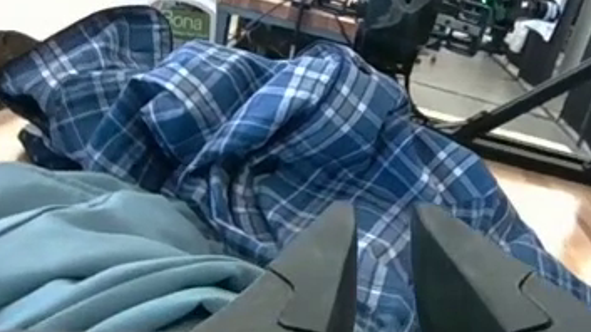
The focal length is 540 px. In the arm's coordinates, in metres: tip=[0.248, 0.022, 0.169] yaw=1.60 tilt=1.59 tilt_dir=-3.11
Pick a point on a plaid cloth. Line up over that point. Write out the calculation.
Plaid cloth: at (126, 113)
Going straight down, the gripper lands: below the image
Offset right in the image ≈ -0.145 m
Offset up in the image ≈ 0.267 m
Image right, in the arm's axes = (cos(yaw), sin(yaw)) = (cos(1.60), sin(1.60)) = (-0.029, 1.000)
Image up, in the arm's axes = (-sin(yaw), cos(yaw)) = (-1.000, -0.029)
Move = offset right × image right + offset up × image up = -0.145 × (-0.029, 1.000) + 0.267 × (-1.000, -0.029) = (-0.263, -0.153) m
New position = tip + move = (0.248, 0.022) + (-0.263, -0.153) = (-0.015, -0.131) m
Length of the move = √((-0.263)² + (-0.153)²) = 0.304 m
Lined up already (within 0.02 m)? 0.304 ≥ 0.02, so no
